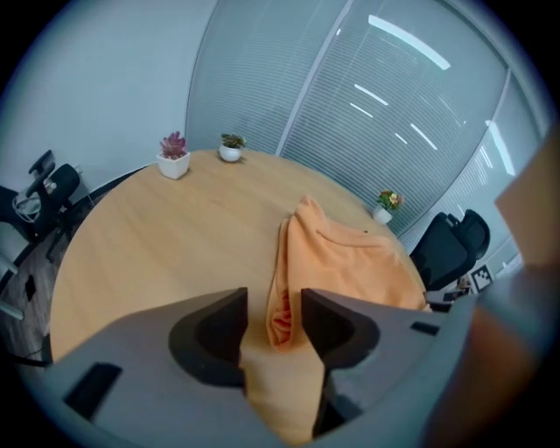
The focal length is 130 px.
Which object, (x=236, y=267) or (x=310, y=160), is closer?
(x=236, y=267)

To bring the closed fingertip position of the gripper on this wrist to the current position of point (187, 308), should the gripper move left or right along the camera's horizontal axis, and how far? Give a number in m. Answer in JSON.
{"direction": "left", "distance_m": 0.055}

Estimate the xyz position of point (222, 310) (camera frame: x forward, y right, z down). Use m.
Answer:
(0.064, -0.032, 0.049)

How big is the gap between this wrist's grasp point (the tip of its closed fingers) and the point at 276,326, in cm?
6.5

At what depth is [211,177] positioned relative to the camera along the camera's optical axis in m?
0.273

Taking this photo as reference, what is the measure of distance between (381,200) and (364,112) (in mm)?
534

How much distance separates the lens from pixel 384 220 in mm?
492

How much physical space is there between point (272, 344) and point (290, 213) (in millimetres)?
236

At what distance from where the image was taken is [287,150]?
2.765 feet

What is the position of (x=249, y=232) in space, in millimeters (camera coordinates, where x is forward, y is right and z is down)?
(214, -47, 14)

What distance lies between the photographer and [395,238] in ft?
1.661

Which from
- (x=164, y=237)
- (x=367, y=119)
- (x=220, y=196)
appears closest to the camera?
(x=164, y=237)

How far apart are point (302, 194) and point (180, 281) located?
13.70 inches

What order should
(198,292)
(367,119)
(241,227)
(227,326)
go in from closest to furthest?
(227,326) → (198,292) → (241,227) → (367,119)

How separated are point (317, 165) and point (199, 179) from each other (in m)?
0.773

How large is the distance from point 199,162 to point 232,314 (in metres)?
0.358

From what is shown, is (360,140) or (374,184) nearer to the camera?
(360,140)

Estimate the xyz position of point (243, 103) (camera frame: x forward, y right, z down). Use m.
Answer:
(0.728, -0.247, -0.858)

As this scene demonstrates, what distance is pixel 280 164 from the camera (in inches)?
19.17

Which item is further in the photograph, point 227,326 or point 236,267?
point 236,267

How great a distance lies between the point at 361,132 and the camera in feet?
1.974

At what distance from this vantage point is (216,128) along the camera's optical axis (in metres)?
0.910

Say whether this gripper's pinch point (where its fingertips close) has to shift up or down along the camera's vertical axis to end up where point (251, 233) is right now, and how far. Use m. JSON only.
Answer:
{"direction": "up", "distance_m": 0.038}

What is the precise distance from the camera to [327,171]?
81.3cm

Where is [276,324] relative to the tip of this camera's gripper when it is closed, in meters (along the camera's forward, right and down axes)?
(0.018, -0.011, 0.060)

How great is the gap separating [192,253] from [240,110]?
3.529 ft

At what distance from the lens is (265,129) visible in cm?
79.4
